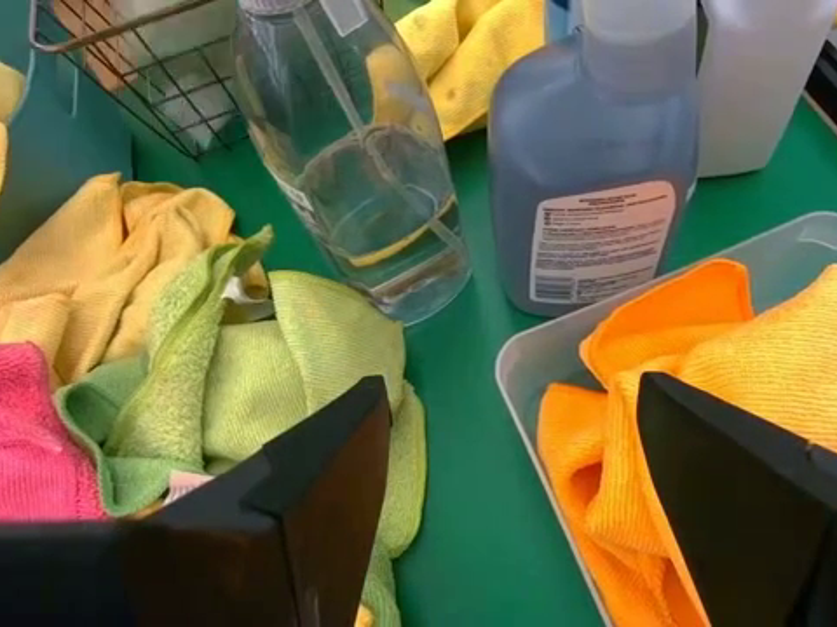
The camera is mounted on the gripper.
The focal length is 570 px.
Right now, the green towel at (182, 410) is 0.22 metres from the gripper tips.
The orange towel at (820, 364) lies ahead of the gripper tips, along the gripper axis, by 0.09 metres.
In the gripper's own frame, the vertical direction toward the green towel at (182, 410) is down.
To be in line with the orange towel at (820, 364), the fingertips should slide 0.12 metres to the right.
